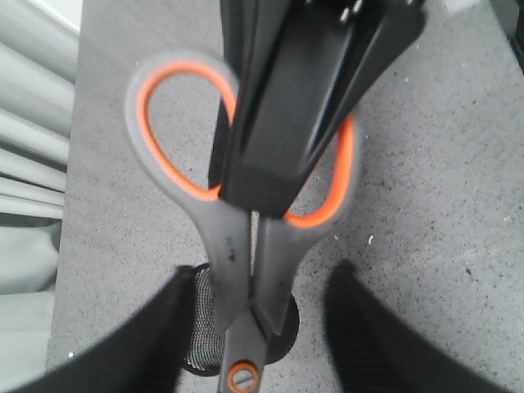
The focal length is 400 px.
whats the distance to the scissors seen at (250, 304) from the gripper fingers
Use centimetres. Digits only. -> 1.0
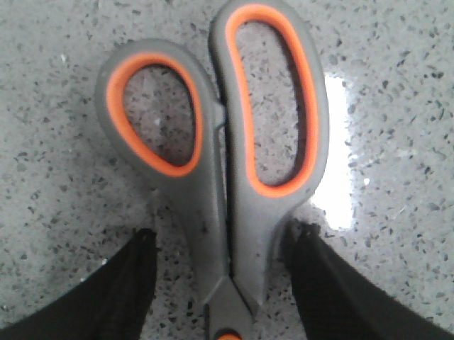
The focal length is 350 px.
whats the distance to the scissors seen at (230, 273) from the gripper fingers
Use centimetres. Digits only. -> 1.2
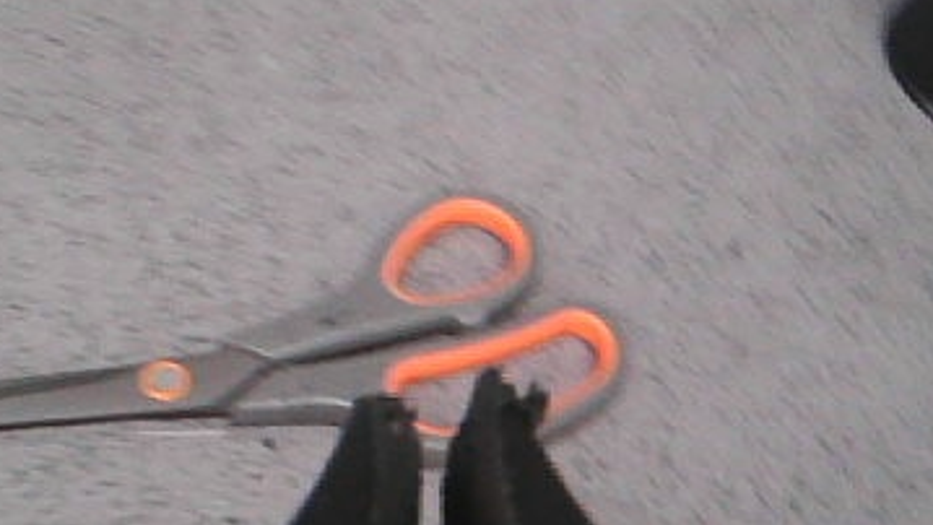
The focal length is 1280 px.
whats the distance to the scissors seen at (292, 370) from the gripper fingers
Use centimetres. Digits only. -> 21.7
